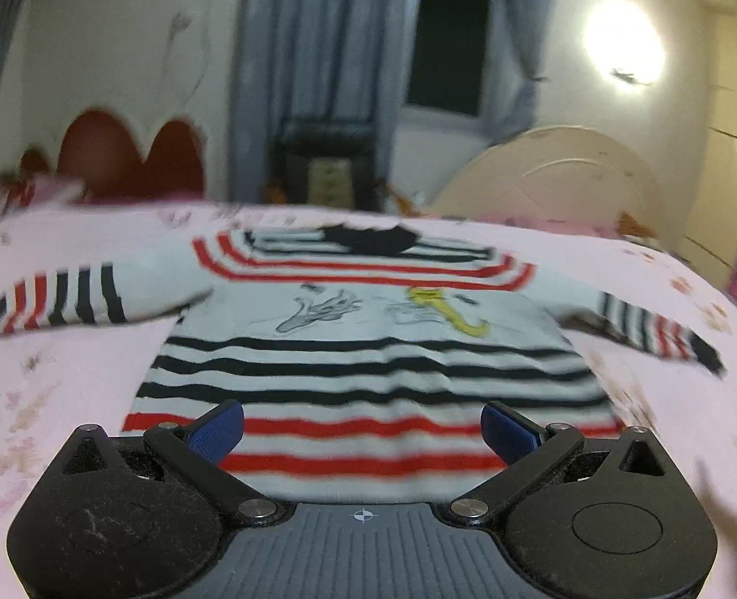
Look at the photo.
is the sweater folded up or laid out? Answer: laid out flat
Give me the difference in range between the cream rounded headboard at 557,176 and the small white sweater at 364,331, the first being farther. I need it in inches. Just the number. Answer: 57.3
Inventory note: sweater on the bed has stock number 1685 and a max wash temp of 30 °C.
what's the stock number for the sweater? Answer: 1685
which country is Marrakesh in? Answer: Morocco
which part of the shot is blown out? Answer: the wall light, upper right
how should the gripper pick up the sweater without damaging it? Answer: pinch the fabric gently, don't yank
